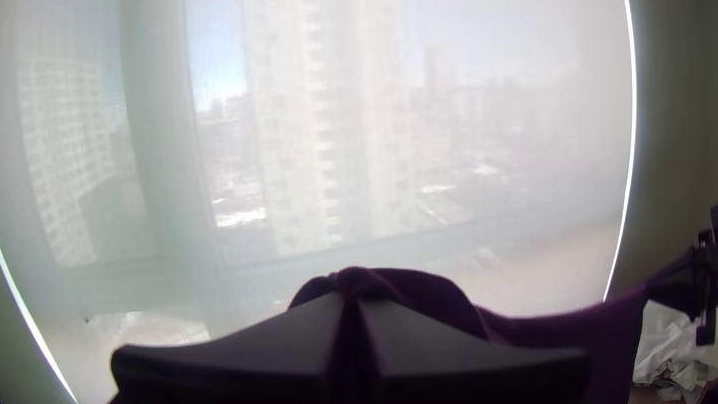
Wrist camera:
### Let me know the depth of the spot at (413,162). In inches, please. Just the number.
28.6

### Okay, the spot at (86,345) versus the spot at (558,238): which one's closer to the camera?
spot at (86,345)

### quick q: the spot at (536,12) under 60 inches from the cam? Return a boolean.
True

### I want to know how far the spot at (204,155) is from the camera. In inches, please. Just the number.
24.0

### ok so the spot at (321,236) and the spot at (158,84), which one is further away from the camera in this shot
spot at (321,236)

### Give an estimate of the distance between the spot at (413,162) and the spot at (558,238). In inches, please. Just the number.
21.9

